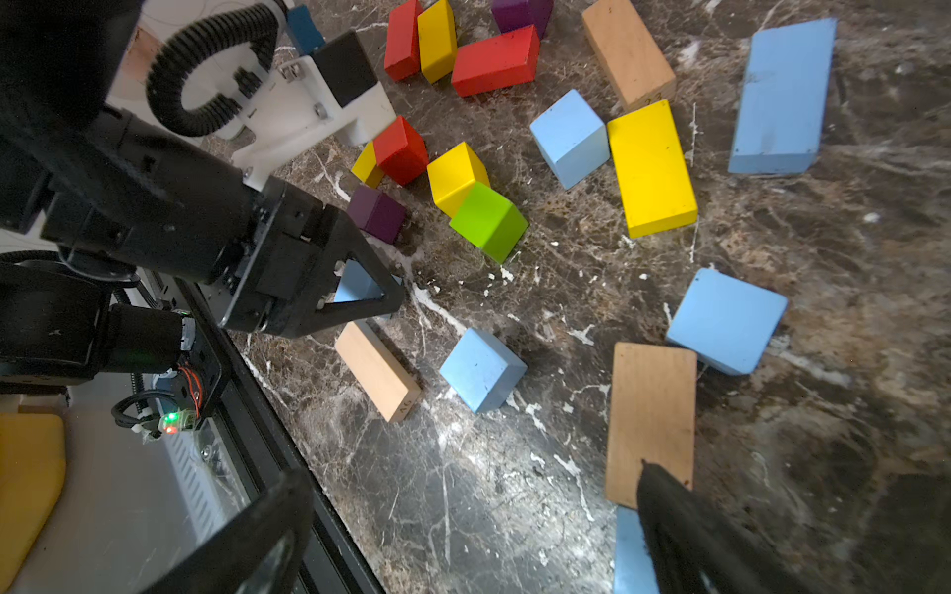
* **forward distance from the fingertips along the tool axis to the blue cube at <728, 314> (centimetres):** 5
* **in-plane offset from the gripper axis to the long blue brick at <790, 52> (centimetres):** 14 right, 11 up
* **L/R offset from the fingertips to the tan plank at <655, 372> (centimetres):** 7 right
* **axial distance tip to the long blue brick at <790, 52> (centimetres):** 12
